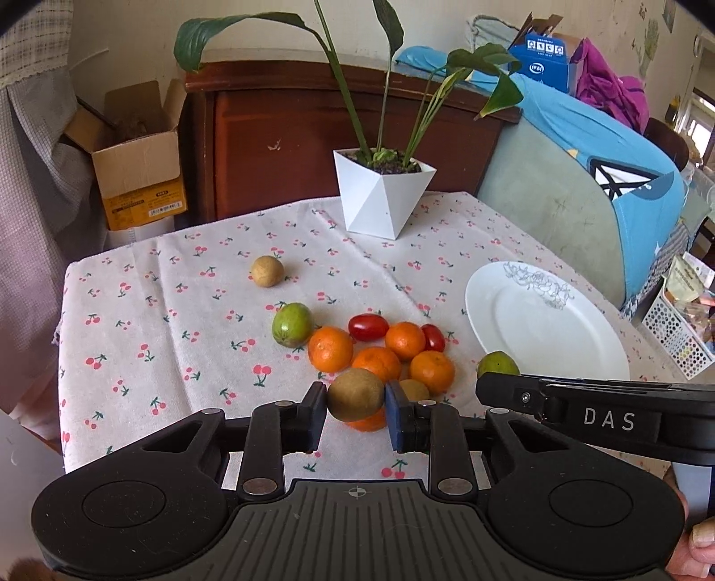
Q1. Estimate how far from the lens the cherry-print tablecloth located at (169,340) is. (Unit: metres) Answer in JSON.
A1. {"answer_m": 0.219}

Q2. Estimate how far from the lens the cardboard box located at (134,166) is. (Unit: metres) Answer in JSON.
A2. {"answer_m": 0.339}

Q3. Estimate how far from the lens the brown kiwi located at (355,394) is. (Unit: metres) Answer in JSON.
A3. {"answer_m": 0.142}

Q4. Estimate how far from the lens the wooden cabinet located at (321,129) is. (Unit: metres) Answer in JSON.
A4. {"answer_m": 0.333}

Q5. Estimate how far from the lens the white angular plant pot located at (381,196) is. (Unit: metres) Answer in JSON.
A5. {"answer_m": 0.325}

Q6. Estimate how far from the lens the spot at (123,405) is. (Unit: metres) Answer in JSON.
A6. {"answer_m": 0.172}

